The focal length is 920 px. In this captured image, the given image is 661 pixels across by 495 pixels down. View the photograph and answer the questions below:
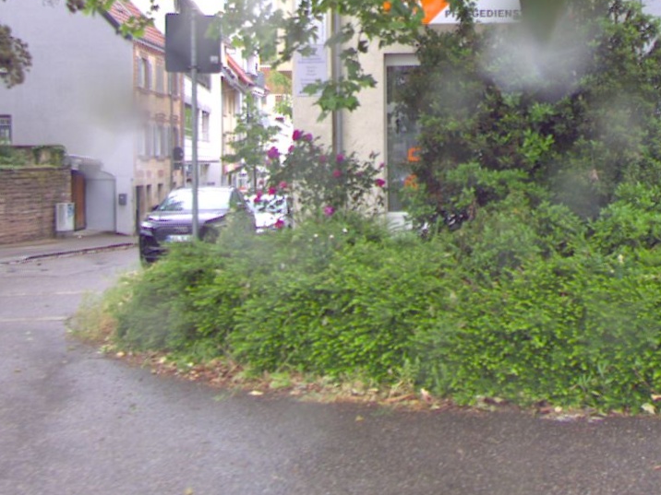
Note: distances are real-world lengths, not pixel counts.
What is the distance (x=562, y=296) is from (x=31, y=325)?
5934mm

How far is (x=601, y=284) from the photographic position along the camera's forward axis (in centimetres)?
605

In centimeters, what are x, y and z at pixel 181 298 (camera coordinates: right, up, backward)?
(-125, -41, -786)

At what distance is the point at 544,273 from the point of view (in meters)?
6.28

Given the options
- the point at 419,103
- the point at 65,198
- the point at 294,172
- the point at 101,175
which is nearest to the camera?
the point at 419,103

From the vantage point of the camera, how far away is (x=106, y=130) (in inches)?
1304

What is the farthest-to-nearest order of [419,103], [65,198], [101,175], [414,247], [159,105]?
[159,105], [101,175], [65,198], [419,103], [414,247]

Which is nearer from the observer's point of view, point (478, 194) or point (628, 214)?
point (628, 214)

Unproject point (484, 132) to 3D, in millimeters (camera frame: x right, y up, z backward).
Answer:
(1278, 918, -7483)

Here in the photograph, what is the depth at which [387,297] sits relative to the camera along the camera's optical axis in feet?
21.7

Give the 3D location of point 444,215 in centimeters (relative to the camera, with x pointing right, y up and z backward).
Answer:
(98, 27, -780)

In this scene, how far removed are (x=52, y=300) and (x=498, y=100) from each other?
695 centimetres

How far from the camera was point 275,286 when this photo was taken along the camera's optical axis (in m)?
7.17

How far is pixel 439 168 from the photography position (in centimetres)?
768

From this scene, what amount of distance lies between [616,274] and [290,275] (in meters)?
2.54

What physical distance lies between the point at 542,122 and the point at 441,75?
92 cm

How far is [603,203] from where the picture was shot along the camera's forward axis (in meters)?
6.98

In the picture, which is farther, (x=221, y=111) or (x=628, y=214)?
(x=221, y=111)

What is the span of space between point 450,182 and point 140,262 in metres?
3.88

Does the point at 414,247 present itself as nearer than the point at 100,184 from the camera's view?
Yes

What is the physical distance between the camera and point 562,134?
25.0 feet

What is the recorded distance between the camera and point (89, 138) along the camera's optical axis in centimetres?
3322

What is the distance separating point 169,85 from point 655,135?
3235 cm
